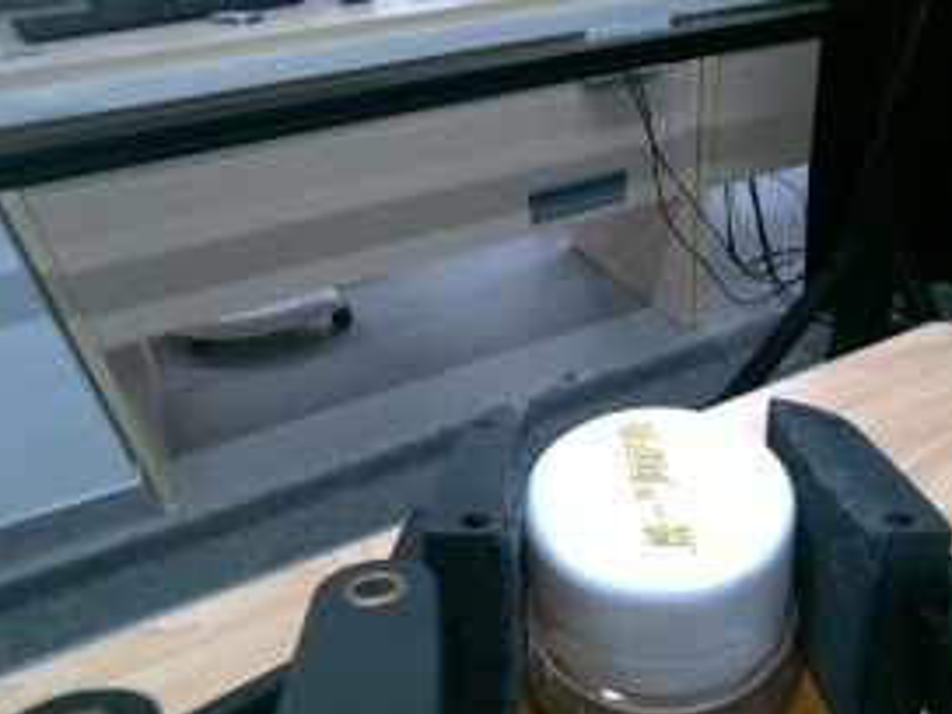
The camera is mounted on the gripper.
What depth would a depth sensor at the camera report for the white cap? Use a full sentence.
Seen from the camera, the white cap lies at a depth of 9 cm.
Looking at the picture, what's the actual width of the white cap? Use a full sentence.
A grasp on the white cap requires a jaw opening of about 3 cm.
